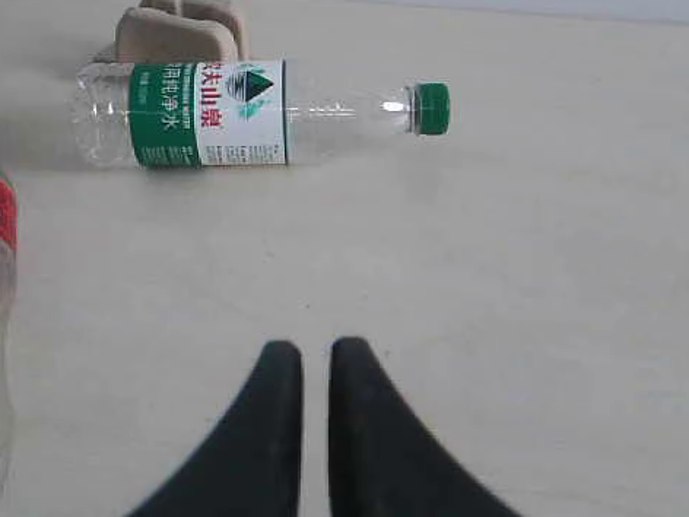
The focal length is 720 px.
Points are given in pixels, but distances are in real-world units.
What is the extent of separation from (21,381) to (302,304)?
0.444 feet

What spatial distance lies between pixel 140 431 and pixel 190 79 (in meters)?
0.205

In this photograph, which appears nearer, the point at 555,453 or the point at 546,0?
the point at 555,453

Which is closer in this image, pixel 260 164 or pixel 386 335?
pixel 386 335

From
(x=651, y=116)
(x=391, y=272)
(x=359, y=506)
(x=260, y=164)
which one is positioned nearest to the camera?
(x=359, y=506)

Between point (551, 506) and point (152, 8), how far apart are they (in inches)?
16.82

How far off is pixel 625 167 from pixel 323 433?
267 millimetres

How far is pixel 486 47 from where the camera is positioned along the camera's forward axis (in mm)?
579

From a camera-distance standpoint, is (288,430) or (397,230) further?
(397,230)

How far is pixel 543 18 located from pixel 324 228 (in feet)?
1.111

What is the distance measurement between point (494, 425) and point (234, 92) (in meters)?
0.230

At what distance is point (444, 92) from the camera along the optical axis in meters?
0.440

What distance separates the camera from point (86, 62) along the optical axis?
55.8 cm

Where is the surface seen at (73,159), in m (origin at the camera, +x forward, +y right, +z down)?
(0.458, -0.175, -0.064)

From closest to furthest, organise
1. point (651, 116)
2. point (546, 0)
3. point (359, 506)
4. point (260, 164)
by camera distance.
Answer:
point (359, 506) → point (260, 164) → point (651, 116) → point (546, 0)

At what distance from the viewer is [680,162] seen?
46.2 centimetres

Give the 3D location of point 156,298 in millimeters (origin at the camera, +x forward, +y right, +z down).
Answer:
(370, -96, 20)

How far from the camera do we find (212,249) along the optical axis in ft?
1.305

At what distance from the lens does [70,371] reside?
13.19 inches

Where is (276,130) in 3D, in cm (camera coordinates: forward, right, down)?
(41.8, -4.0, -7.5)

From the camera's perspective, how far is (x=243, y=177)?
1.465 ft

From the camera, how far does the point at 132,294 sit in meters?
0.371

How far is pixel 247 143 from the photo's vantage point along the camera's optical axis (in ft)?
1.383
